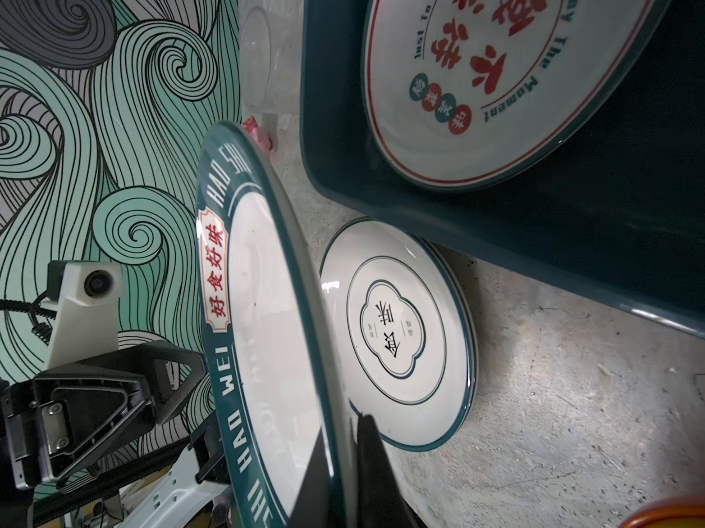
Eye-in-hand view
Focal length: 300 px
Q1. In terms of depth, which comes first from the camera: the surface at (57, 160) or the surface at (176, 397)?
A1. The surface at (176, 397)

Q2. What's the depth to the surface at (244, 341)? In cm, please.
A2. 18.9 centimetres

Q3. Which one's nearer, the surface at (566, 353) or the surface at (439, 421)?
A3. The surface at (566, 353)

Q4. Depth reading at the surface at (430, 109)? In cm, please.
A4. 22.6 centimetres

